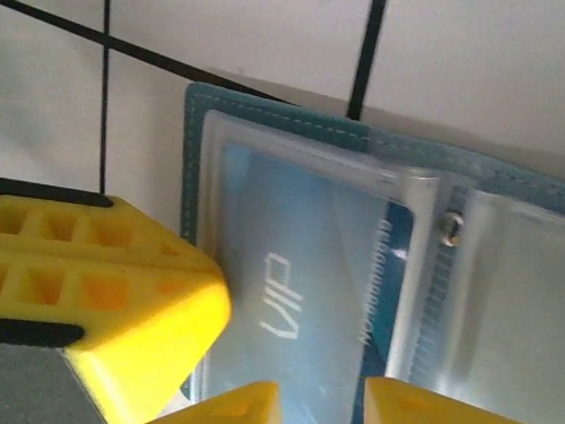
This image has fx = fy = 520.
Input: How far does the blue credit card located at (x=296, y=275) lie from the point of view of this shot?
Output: 11.7cm
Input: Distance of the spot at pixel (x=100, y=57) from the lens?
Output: 17.6cm
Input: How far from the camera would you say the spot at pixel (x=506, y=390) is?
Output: 10.0cm
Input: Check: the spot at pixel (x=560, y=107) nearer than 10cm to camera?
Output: yes
